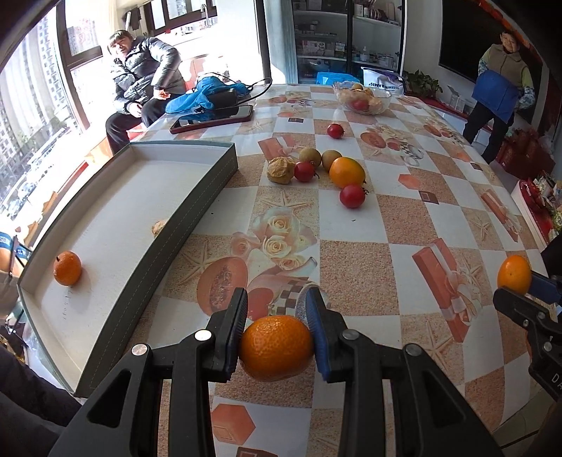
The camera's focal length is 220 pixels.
Input: what depth is the surface at x=363, y=164 at
[centimeters]
Output: 24.4
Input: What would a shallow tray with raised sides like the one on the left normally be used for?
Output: Holding or carrying things.
Input: The lone red fruit at x=334, y=131 and the shallow grey box at x=197, y=204: distance? [centimeters]
Output: 21.7
Input: Is the small mandarin at x=276, y=346 farther from the camera than the lone red fruit at x=334, y=131? Answer yes or no.
Output: No
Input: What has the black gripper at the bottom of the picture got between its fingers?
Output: It has a round orange fruit between its fingers.
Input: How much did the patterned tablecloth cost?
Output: Can't tell from the photo.
Input: How far is the spot at x=211, y=120 located from the surface at x=286, y=397? [centimeters]
Output: 42.0
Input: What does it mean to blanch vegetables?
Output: Boil them briefly, then cool them quickly.
